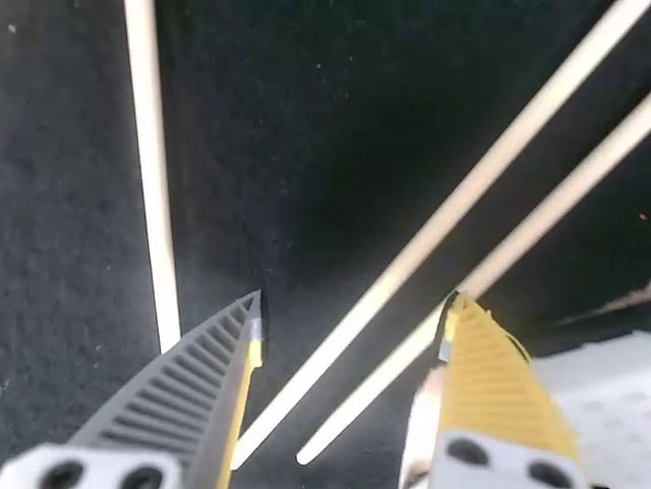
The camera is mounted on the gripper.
Give me the range from the camera to the point at (81,414). (Unit: cm) No need to be exact.
Answer:
Looks like 16 centimeters.
Straight-line distance, the point at (637,142) to the point at (101,111) (cm)? No need to be exact.
Answer:
Around 14 centimeters.
Guess how far the point at (225,147) is from the lens. (Unit: cm) No need to be exact.
Answer:
Somewhere near 12 centimeters.
Can you tell how far the point at (637,294) is from the camera (cm)? No need to be exact.
Answer:
Roughly 13 centimeters from the viewpoint.
how far apart the point at (458,305) and the point at (284,166)
(Unit: cm) No need to be exact.
Answer:
6 centimeters or so.
what is distance of the point at (101,111) to the camera
(Unit: cm) No need to be exact.
Answer:
Somewhere near 12 centimeters.
Given 23 centimeters, is the point at (284,166) nearer the camera than that? Write 1 for yes and 0 for no.
Answer:
1
Is the point at (458,305) out past 7 centimeters from the camera? Write 1 for yes and 0 for no.
Answer:
1
